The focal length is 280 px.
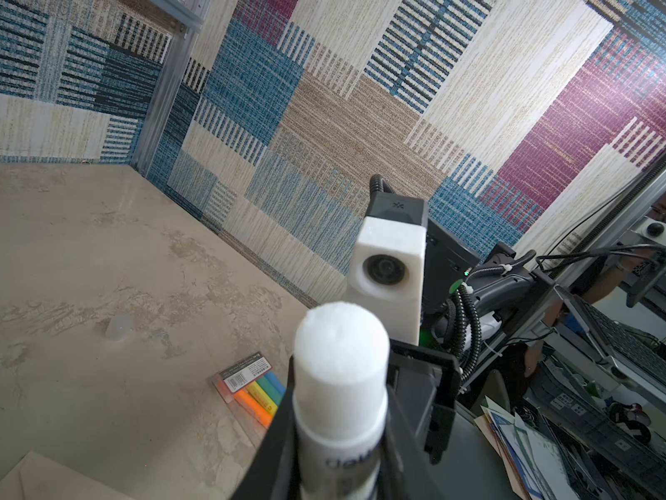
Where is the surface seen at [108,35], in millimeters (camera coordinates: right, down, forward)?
(-456, -409, 569)

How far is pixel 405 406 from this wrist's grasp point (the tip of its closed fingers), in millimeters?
57

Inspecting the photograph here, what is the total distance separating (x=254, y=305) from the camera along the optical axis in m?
0.62

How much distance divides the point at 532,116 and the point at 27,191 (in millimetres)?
954

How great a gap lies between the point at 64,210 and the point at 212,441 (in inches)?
18.28

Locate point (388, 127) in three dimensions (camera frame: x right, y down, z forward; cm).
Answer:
(12.4, -25.9, 62.1)

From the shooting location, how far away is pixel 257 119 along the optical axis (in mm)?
694

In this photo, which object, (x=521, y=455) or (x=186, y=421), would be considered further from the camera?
(x=521, y=455)

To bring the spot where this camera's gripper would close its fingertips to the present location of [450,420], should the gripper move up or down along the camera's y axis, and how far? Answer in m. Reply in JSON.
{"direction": "down", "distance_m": 0.047}

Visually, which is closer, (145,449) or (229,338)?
(145,449)

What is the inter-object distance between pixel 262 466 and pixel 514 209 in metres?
0.69

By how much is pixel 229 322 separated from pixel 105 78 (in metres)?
0.56

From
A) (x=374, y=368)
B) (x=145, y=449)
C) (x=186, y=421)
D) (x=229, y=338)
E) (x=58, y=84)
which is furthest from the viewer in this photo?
(x=58, y=84)

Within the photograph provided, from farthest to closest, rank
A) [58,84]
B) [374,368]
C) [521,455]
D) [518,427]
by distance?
[518,427] > [521,455] > [58,84] > [374,368]

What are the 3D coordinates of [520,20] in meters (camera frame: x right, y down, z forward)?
(0.359, -0.409, 0.512)

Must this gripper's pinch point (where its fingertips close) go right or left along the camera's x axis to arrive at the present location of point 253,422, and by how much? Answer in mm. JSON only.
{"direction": "left", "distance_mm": 118}

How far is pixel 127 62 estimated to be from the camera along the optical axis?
628 millimetres

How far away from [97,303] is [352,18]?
2.232 feet

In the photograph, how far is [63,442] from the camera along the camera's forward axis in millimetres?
295

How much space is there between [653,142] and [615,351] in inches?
14.95

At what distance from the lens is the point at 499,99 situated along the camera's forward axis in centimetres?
55.5

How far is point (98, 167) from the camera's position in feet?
2.19

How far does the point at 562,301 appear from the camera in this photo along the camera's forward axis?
586 mm

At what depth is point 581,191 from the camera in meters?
0.56

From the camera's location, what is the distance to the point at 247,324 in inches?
22.01

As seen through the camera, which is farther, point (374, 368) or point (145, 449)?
point (145, 449)

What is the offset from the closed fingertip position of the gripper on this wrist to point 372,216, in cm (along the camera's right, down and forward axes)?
(1.7, -6.3, 3.9)
